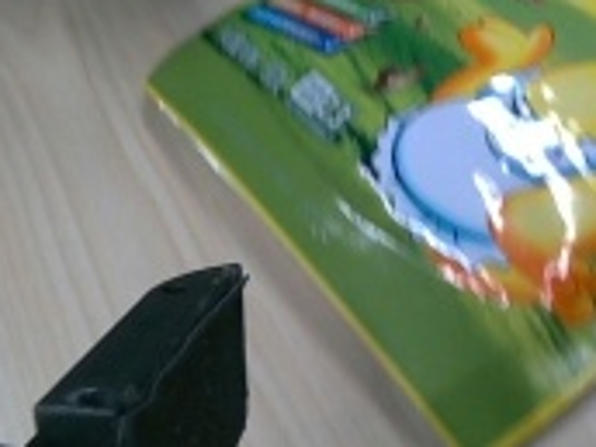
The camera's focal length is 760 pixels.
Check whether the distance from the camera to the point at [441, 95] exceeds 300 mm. No.
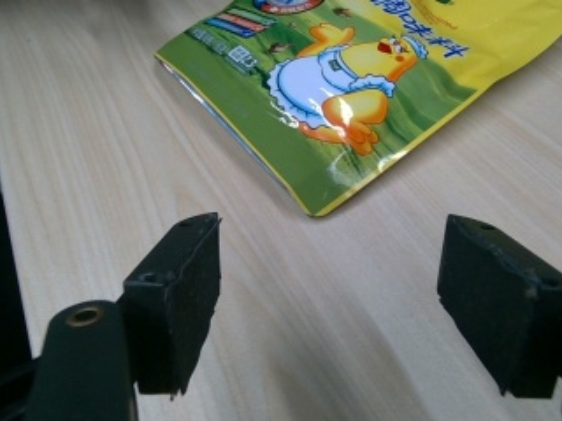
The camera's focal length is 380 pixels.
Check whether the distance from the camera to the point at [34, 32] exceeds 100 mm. Yes.
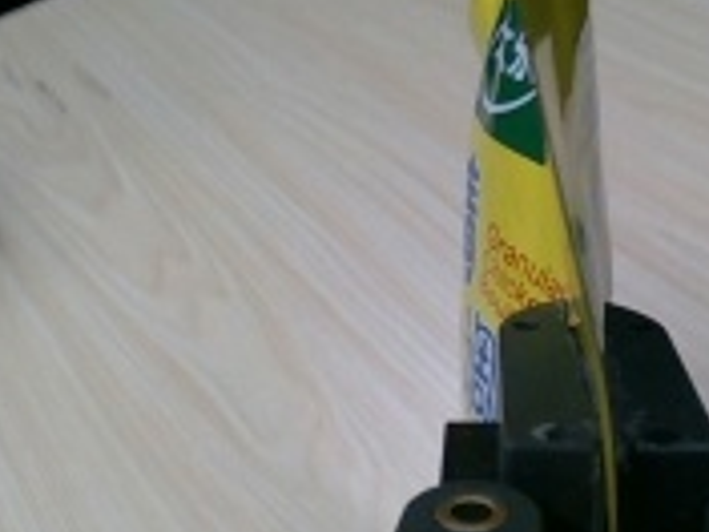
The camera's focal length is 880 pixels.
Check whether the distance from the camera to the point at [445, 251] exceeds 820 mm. No.
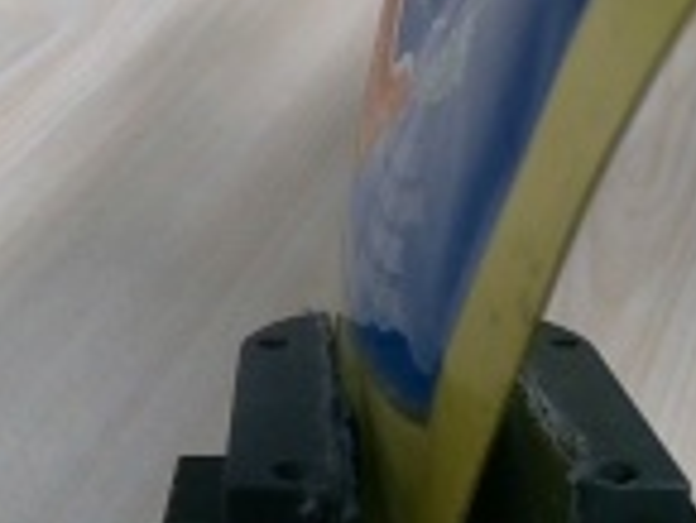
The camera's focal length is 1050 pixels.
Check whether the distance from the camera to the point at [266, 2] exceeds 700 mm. No.
